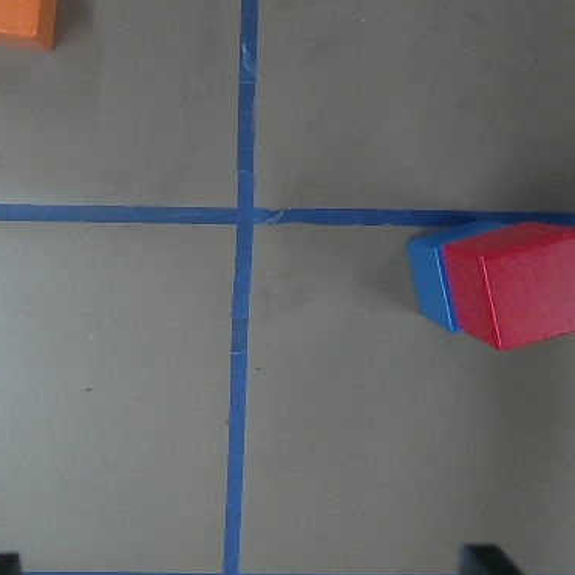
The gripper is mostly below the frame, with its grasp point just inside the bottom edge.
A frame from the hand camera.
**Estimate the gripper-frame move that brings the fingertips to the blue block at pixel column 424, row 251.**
Right by 0.124m, then up by 0.061m, then forward by 0.255m

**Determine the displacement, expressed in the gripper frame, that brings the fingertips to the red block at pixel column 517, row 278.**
Right by 0.148m, then up by 0.050m, then forward by 0.191m

